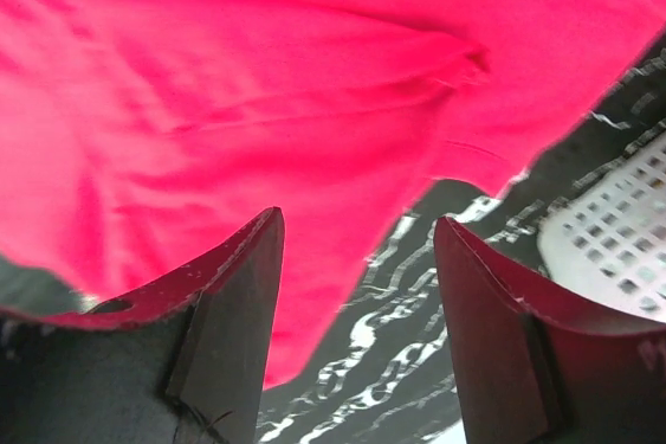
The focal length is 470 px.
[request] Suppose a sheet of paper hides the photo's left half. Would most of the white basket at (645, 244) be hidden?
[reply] No
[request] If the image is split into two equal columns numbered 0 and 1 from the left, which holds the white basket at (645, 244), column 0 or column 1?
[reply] Column 1
